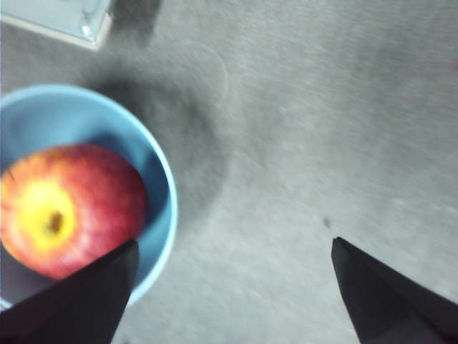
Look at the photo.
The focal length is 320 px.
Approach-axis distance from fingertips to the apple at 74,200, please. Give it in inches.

About 1.3 in, forward only.

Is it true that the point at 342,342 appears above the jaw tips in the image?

No.

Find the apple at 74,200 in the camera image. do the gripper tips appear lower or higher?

In the camera image, the gripper tips appear lower than the apple at 74,200.

